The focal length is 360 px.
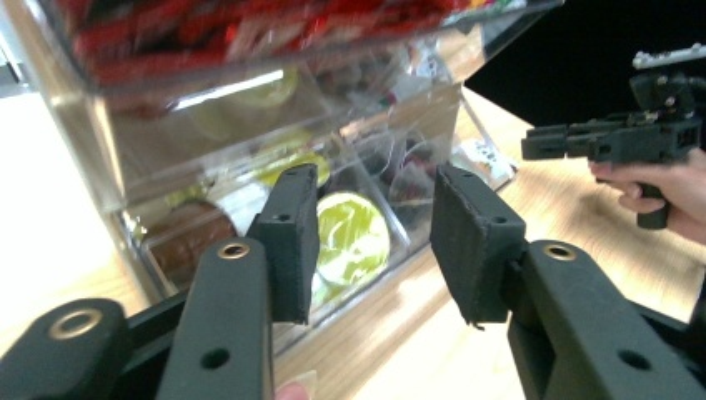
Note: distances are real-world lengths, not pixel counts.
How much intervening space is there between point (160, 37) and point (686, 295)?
18.53 inches

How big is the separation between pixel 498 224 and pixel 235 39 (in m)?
0.073

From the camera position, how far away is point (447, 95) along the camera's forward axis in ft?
0.972

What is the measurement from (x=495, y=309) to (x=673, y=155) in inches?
13.48

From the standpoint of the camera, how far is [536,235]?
14.73 inches

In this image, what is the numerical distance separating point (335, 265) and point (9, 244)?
0.255 meters

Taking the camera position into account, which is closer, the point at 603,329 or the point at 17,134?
the point at 603,329

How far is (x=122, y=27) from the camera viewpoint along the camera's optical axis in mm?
71

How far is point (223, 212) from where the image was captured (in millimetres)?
204

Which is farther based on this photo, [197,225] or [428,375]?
[428,375]

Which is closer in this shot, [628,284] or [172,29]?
[172,29]

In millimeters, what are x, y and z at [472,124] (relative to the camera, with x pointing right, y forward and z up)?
(100, 302, 64)

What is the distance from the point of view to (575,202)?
425mm

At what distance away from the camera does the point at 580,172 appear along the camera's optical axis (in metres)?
0.470

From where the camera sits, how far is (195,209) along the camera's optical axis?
198mm

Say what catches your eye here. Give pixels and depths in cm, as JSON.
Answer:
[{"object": "drawer", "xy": [358, 240], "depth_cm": 20.8}]

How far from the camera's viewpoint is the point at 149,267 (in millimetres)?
157

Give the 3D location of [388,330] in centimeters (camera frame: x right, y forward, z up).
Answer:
(2.7, 26.9, -9.7)
